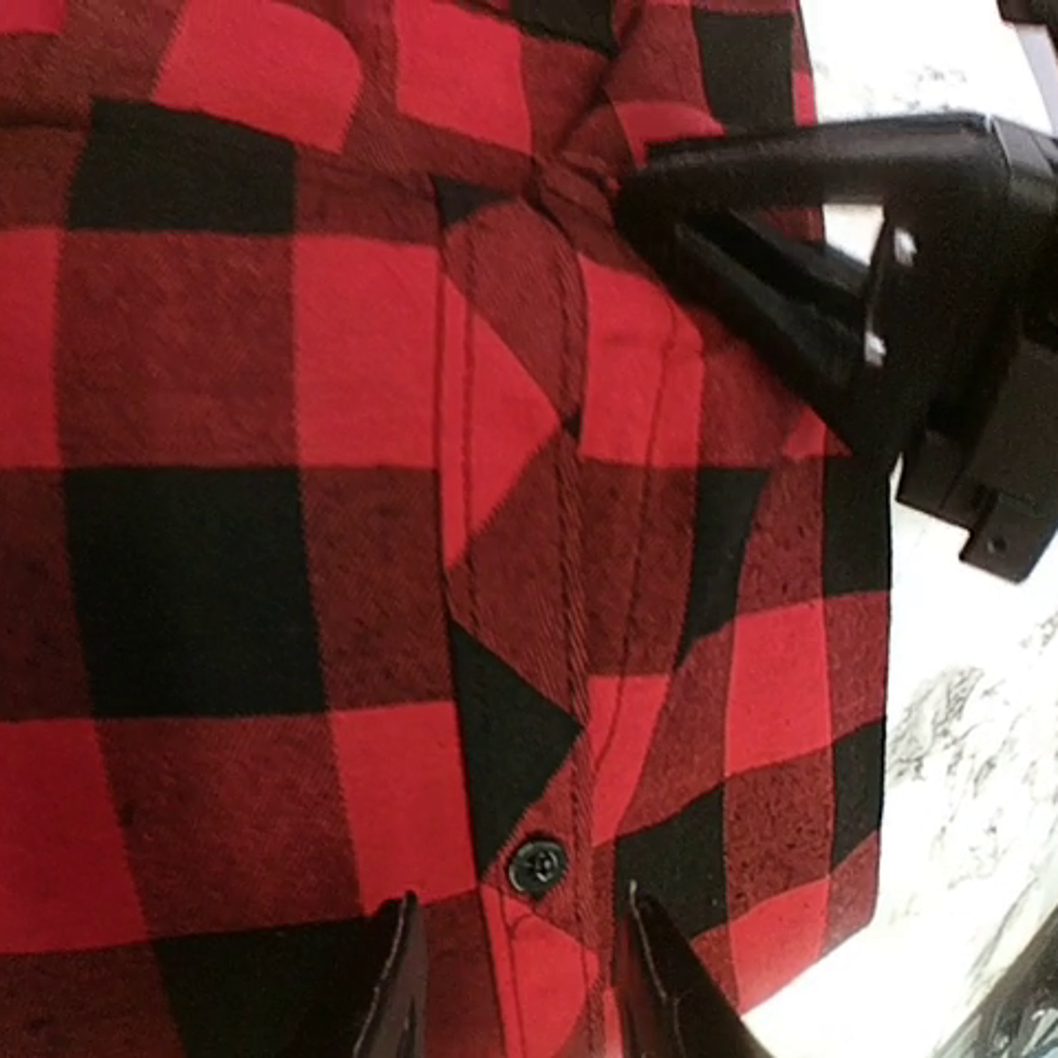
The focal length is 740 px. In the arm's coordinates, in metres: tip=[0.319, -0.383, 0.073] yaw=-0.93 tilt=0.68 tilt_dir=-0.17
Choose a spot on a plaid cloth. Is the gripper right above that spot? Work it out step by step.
Plaid cloth: at (296, 534)
Spot straight below the gripper: (421, 850)
Offset right in the image ≈ -0.020 m
Offset up in the image ≈ 0.056 m
Image right, in the arm's axes = (cos(yaw), sin(yaw)) = (cos(-0.93), sin(-0.93)) = (0.598, -0.802)
Image up, in the arm's axes = (-sin(yaw), cos(yaw)) = (0.802, 0.598)
Move = offset right * image right + offset up * image up = -0.020 * (0.598, -0.802) + 0.056 * (0.802, 0.598) = (0.033, 0.050) m
New position = tip + move = (0.319, -0.383) + (0.033, 0.050) = (0.352, -0.333) m
Distance to move = sqrt(0.033^2 + 0.050^2) = 0.060 m
Lined up (within 0.02 m)? 0.060 >= 0.02, so no
